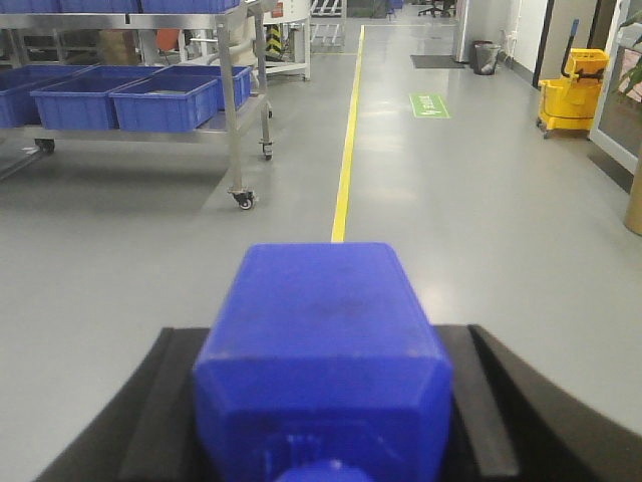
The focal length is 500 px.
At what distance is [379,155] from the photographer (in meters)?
2.996

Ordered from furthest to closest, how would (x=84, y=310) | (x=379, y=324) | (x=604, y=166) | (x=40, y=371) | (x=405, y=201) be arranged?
(x=604, y=166) > (x=405, y=201) > (x=84, y=310) > (x=40, y=371) > (x=379, y=324)

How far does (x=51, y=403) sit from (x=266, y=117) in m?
1.980

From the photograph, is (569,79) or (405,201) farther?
(569,79)

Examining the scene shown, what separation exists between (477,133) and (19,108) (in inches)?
102.34

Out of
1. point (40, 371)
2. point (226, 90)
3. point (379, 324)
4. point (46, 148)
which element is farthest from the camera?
point (46, 148)

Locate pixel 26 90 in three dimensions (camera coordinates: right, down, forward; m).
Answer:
(-1.323, -0.607, 2.288)

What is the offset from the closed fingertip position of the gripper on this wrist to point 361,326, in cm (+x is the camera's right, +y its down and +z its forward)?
(0.7, -1.3, -3.7)

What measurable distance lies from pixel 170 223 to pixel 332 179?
0.886 m

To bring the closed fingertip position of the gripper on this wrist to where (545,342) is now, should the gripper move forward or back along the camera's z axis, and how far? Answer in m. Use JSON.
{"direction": "forward", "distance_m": 1.428}

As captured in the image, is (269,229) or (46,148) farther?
(46,148)

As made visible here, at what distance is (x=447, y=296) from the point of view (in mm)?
1761

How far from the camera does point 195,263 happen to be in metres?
1.955

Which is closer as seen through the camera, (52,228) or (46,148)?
(52,228)

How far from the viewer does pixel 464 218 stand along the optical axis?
2.269 m

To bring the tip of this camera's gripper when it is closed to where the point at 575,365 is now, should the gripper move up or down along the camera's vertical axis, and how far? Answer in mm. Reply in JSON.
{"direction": "down", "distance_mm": 376}

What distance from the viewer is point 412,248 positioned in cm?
204.7

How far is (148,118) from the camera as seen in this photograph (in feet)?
7.157

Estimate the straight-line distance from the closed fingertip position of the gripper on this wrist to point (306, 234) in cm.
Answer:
202.5

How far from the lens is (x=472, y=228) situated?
2.193 m

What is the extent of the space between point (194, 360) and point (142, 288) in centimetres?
181.9

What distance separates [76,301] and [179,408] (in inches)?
73.14

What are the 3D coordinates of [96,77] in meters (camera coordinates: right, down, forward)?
(-1.129, -0.748, 2.567)

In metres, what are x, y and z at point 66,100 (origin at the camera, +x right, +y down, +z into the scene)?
(-1.081, -0.532, 2.166)

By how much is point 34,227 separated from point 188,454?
8.128 feet

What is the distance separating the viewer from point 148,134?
7.270ft

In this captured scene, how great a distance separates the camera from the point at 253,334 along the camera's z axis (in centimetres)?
8.3
